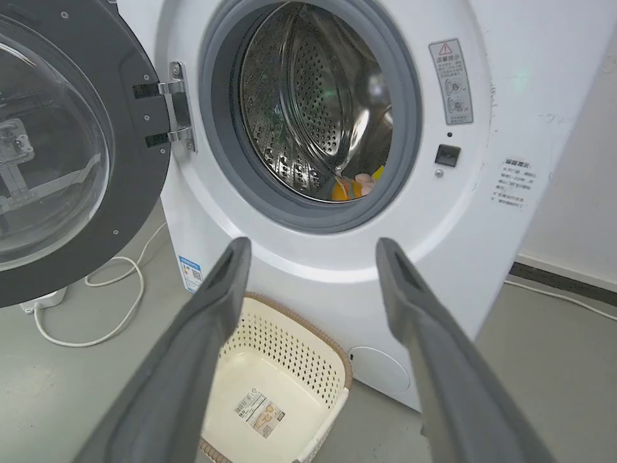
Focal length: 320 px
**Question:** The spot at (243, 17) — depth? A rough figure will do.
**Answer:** approx. 389 millimeters

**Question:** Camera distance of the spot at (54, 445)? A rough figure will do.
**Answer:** approx. 517 millimeters

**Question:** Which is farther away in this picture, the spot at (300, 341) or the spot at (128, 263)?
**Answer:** the spot at (128, 263)

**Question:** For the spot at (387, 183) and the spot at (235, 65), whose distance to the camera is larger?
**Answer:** the spot at (235, 65)

